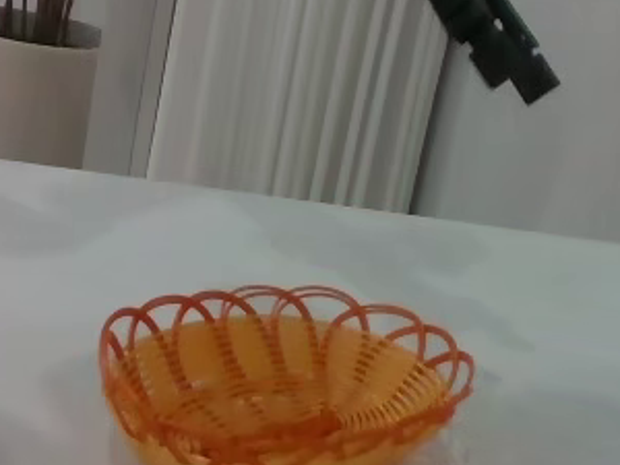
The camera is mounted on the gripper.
1. distance from camera to the point at (494, 184)?
1.71 m
2. Is the point at (67, 426) more remote from the camera than the point at (497, 242)? True or false?
false
3. Which of the point at (573, 7) and the point at (137, 27) is at the greater distance from the camera?
the point at (137, 27)
4. distance from camera to the point at (302, 87)?
1.85 m
5. Please tell me the depth of the point at (439, 102) as seen from the camera.
1.95 m
6. Distance of the point at (67, 426) relative to the point at (137, 27)?
1.47 m
7. Let me check the distance from the point at (497, 242) to the point at (302, 87).
0.97 m
